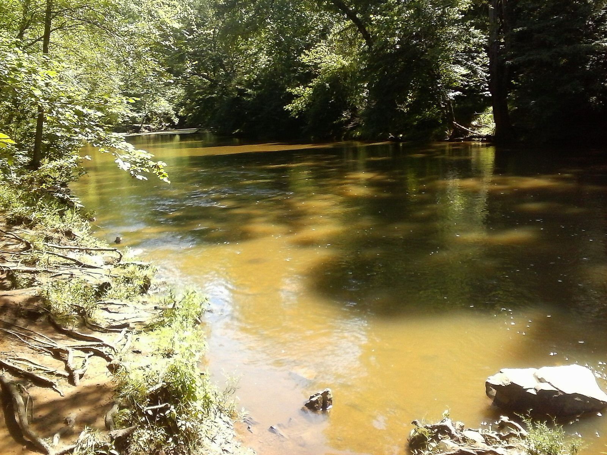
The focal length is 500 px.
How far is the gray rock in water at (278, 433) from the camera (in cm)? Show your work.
Edges: (268, 428), (286, 437)
Physical size ≈ 15.7 cm
Apparent size = sqrt((286 - 268)^2 + (437 - 428)^2) = 20 px
Distance from the camera = focal length * physical size / apparent size = 500 * 15.7 / 20 = 392.5 cm
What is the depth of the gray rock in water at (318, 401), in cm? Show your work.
Edges: (304, 404), (332, 404)
Physical size ≈ 22.8 cm
Apparent size = 332 - 304 = 28 px
Distance from the camera = focal length * physical size / apparent size = 500 * 22.8 / 28 = 407.1 cm
